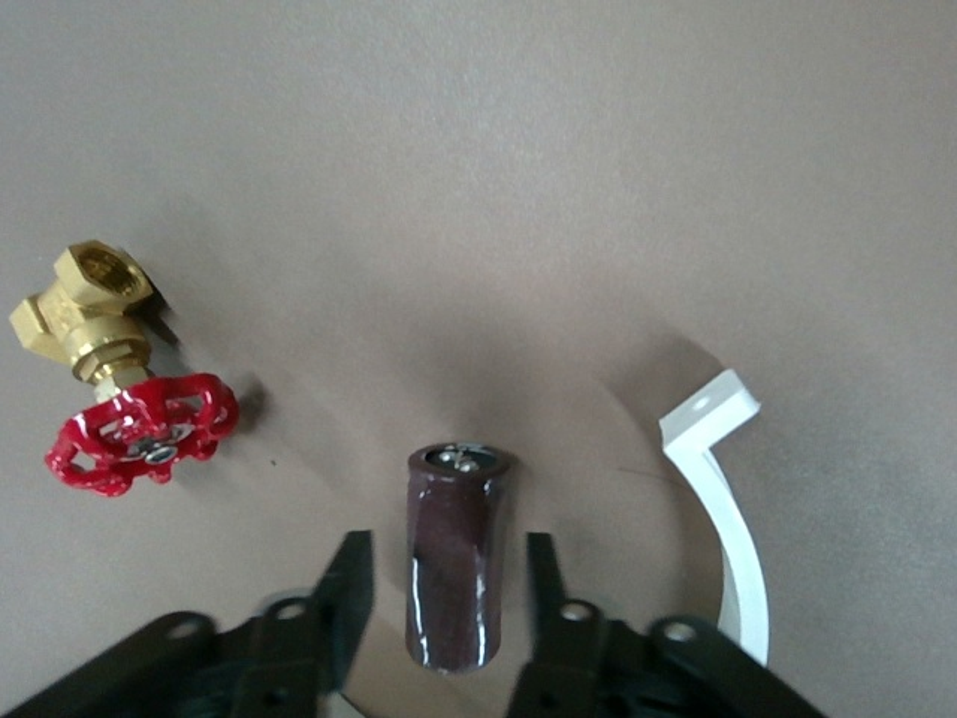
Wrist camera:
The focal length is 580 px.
How much distance separates the camera from the brown capacitor near [455, 576]?
(A) 1.8in (B) 1.0in (C) 3.4in (D) 6.3in
(D)

The brown capacitor near [455, 576] width?
(A) 1.0in (B) 0.6in (C) 1.8in
(A)

What's your best estimate of how long the brown capacitor near [455, 576] is?
(A) 0.8in (B) 1.4in (C) 2.6in
(C)

